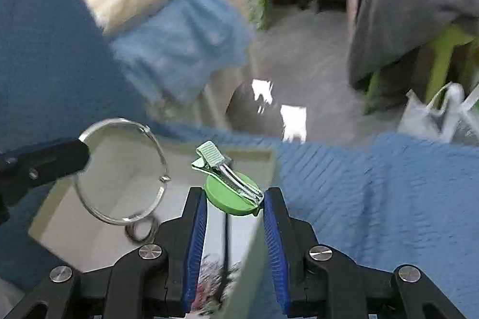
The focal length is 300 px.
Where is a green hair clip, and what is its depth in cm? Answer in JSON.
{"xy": [233, 186], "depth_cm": 12.5}
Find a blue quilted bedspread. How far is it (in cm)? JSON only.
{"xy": [402, 208], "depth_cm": 30.8}
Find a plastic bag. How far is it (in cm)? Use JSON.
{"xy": [450, 111], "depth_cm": 43.4}
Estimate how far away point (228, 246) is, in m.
0.328
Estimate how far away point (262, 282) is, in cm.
28.9
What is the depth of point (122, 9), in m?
0.449
